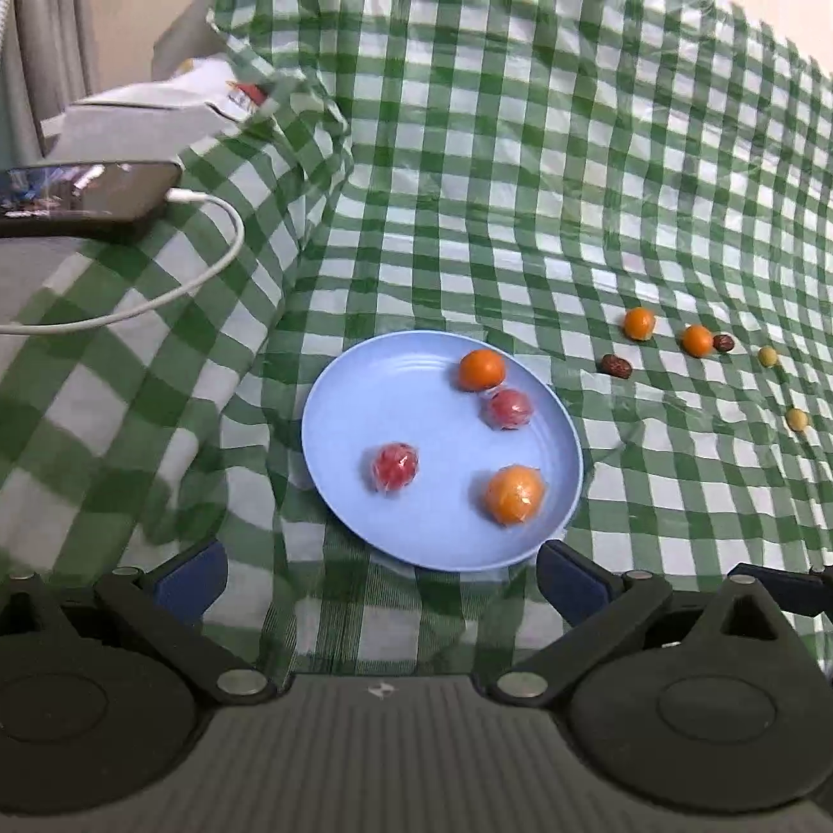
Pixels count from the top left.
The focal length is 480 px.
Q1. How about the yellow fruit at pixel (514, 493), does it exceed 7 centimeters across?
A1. no

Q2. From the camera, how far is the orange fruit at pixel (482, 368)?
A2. roughly 36 centimeters

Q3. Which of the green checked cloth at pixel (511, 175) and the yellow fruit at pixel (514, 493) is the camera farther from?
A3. the green checked cloth

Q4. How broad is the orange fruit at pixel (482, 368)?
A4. roughly 4 centimeters

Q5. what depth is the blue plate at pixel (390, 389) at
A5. roughly 36 centimeters

